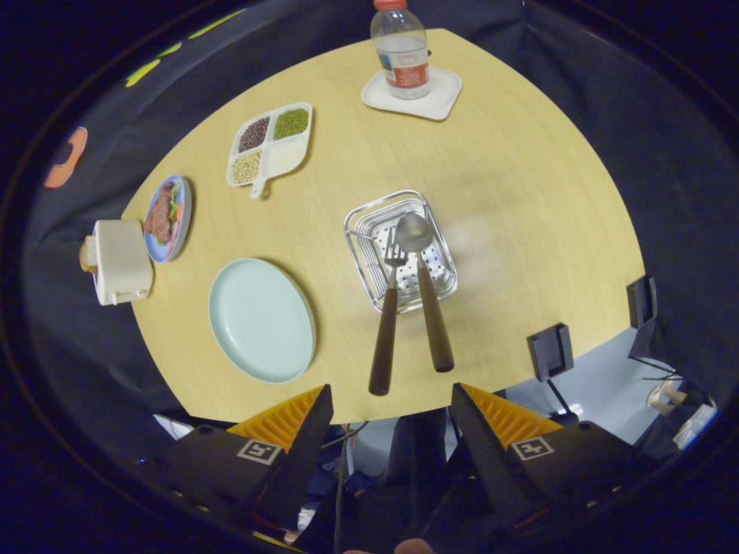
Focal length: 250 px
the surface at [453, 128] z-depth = 26.5cm
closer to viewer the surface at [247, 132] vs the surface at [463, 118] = The surface at [463, 118]
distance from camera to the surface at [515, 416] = 8.0cm
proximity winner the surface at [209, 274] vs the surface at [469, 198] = The surface at [469, 198]
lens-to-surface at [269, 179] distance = 33.9cm
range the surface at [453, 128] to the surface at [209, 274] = 47.3cm
